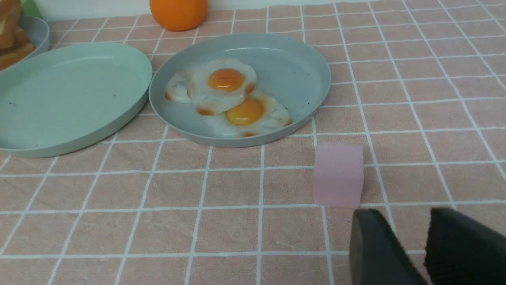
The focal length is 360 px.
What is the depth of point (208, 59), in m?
0.427
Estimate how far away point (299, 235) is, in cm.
25.8
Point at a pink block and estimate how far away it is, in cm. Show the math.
Pixel: (338, 174)
Endpoints: (336, 206), (341, 143)
Span in the image = sqrt((341 - 336)^2 + (206 - 143)^2) = 63 px
Actual span ≈ 4.8 cm
Distance = focal length * actual span / span in the image = 360 * 4.8 / 63 = 27.4 cm
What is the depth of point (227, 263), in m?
0.247
